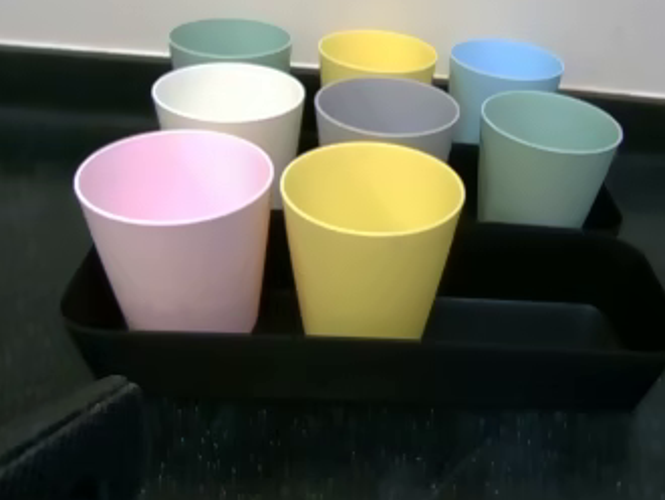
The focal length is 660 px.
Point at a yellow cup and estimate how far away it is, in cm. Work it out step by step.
Location: (375, 196)
Opposite edges: (367, 334), (374, 143)
Size in the image = √((374 - 367)² + (334 - 143)²) = 191 px
True size ≈ 8.3 cm
Distance = focal length · true size / size in the image = 660 · 8.3 / 191 = 28.7 cm
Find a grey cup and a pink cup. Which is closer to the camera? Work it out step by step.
Grey cup: pixel (369, 109), depth ≈ 36.8 cm
Pink cup: pixel (174, 186), depth ≈ 29.0 cm
Depths: 29.0 < 36.8
Answer: pink cup
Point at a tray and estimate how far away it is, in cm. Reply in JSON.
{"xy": [553, 327], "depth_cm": 34.0}
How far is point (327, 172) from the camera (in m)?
0.28
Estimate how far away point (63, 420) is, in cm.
9.0
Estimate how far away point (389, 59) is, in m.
0.43
